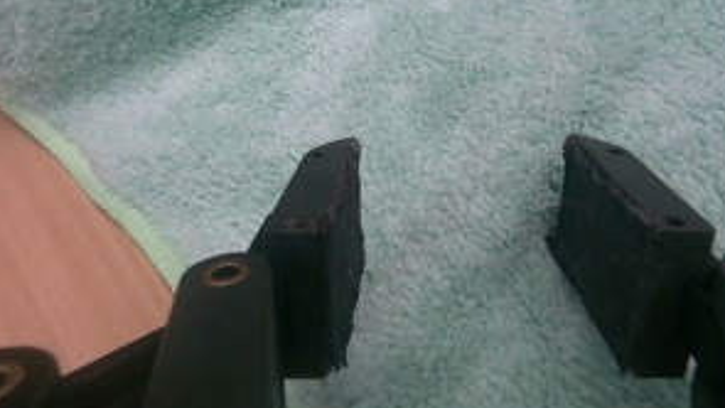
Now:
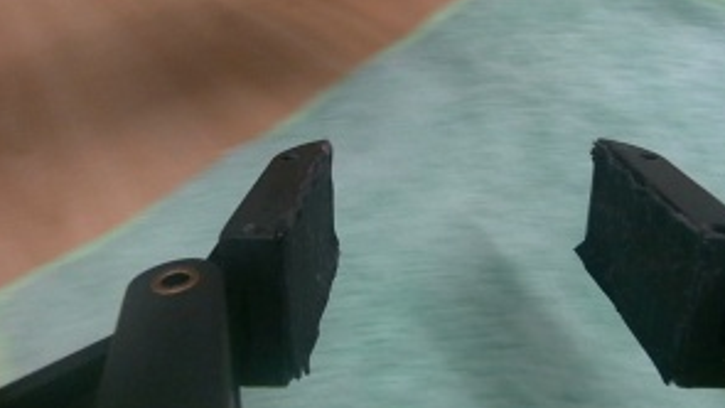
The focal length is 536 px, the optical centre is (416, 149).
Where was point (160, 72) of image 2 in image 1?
out of view
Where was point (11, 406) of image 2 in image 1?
on the gripper
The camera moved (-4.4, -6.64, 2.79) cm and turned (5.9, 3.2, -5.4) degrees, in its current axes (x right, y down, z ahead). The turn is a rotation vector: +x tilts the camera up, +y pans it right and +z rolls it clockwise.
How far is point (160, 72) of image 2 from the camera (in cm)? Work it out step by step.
In image 1: out of view, so can't triangulate
Depth ≈ 21.0 cm
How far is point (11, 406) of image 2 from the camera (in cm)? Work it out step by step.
In image 1: it moves with the camera, so can't triangulate
Depth ≈ 5.5 cm
